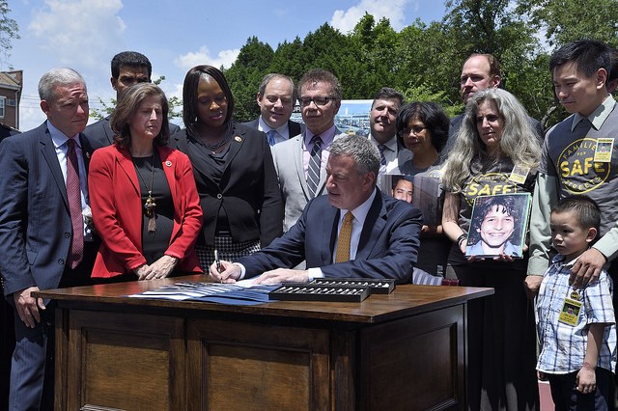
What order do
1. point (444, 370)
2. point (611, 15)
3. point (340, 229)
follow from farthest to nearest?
point (611, 15)
point (340, 229)
point (444, 370)

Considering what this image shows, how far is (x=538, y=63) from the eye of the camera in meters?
30.0

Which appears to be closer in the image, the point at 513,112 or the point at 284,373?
the point at 284,373

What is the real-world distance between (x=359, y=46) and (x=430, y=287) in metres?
43.0

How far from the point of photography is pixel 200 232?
455 cm

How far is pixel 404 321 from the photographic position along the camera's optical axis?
2912mm

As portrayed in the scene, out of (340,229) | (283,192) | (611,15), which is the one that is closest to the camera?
(340,229)

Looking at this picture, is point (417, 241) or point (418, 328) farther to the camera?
point (417, 241)

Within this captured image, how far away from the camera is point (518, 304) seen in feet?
14.1

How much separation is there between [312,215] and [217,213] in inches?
32.2

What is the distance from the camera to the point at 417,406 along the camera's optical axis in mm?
3004

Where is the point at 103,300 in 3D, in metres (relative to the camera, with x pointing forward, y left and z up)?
(3.20, 0.93, -0.43)

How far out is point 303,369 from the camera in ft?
8.87

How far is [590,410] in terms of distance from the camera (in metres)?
3.73

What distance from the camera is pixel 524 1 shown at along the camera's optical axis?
101 feet

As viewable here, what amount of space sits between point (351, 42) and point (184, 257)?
40208 millimetres

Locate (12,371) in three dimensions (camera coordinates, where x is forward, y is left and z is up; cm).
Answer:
(420, 177, -99)

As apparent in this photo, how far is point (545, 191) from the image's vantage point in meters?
4.16

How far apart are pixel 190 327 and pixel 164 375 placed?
273 mm

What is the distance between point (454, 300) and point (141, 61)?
3466 millimetres

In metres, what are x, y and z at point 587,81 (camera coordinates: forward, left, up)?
(3.93, -1.55, 0.69)

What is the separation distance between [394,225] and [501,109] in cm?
124

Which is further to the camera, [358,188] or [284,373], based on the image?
[358,188]
